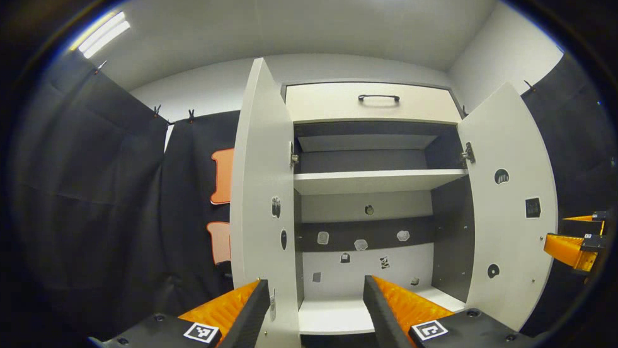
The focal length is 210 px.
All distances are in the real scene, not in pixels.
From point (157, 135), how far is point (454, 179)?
4.579 feet

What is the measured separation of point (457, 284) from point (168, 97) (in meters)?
2.448

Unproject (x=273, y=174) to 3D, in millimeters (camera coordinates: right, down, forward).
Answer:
(-59, 1, 329)

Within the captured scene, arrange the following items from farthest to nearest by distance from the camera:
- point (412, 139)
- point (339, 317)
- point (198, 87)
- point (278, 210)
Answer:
1. point (198, 87)
2. point (412, 139)
3. point (339, 317)
4. point (278, 210)

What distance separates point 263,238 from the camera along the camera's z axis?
249 mm

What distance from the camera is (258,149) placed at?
26.8cm

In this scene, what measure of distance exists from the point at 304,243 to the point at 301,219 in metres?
0.110

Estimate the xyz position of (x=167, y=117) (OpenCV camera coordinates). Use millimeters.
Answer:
(-1176, -561, 1323)

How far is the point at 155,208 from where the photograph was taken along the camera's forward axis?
761 mm

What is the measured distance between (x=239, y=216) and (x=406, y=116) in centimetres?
53.1

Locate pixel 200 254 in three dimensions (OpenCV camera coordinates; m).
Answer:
(-0.548, 0.444, 0.828)

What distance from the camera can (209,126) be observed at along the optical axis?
3.204 ft

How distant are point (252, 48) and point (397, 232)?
208.0 cm

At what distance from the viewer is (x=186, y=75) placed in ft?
5.112

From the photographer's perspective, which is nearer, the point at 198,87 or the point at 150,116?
the point at 150,116

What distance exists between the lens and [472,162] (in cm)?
43.5

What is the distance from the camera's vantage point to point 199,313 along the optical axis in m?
0.080

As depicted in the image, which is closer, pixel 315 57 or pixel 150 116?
pixel 150 116

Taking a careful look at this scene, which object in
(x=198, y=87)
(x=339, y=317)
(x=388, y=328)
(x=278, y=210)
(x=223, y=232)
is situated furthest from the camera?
(x=198, y=87)

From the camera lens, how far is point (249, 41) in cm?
147.0

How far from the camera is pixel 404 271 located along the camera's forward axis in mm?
668

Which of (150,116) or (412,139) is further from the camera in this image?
(150,116)

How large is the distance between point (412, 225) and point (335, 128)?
0.518 metres
